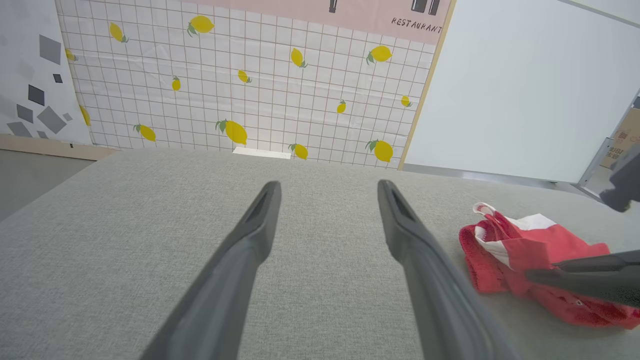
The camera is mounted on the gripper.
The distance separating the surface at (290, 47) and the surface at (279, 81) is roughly 118 millimeters.
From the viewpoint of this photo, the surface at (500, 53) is 952 millimeters away.
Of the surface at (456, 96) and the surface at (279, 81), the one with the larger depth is the surface at (456, 96).
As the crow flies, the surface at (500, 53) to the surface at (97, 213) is 1309 millimeters.
